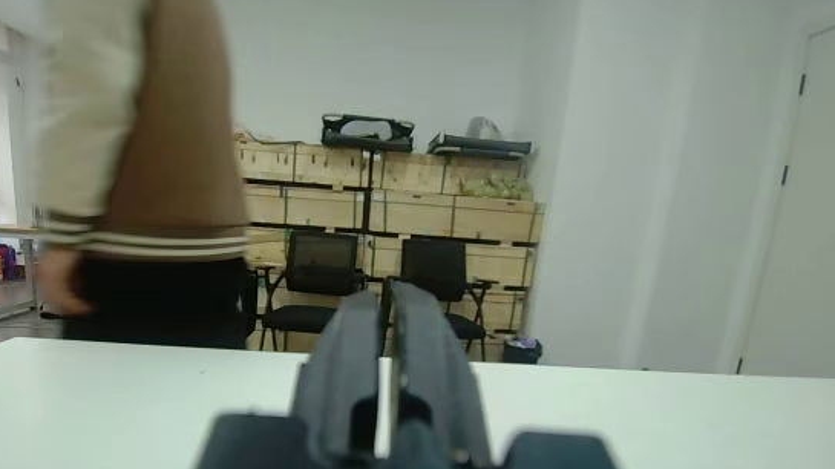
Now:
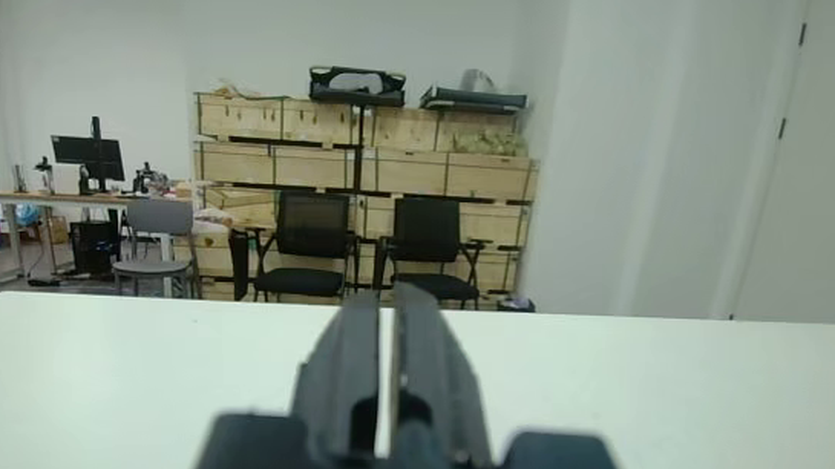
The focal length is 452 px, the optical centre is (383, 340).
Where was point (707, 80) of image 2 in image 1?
[708, 129]
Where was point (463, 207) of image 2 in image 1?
[469, 248]
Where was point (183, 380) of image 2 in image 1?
[186, 441]
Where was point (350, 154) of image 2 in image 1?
[359, 195]
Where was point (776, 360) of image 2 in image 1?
[786, 422]
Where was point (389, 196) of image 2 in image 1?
[397, 237]
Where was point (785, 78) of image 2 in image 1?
[786, 127]
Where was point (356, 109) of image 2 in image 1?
[366, 154]
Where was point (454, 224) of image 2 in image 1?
[460, 264]
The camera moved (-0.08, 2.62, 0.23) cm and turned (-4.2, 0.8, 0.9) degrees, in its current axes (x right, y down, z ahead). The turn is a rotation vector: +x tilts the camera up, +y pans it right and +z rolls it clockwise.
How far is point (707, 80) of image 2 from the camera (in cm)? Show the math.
Match in image 1: (708, 129)
Lens distortion: small
Without the rotation = (708, 129) rotated by (4.2, -0.8, -0.9) degrees = (707, 84)
Shift in y = 84 - 80 = 4 px, too small to triangulate
Depth by eye ~ 224.8 cm
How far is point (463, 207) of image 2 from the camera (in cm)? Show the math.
Match in image 1: (469, 248)
Lens distortion: small
Without the rotation = (469, 248) rotated by (4.2, -0.8, -0.9) degrees = (462, 212)
Shift in y = 212 - 207 = 5 px, too small to triangulate
Depth by eye ~ 276.4 cm
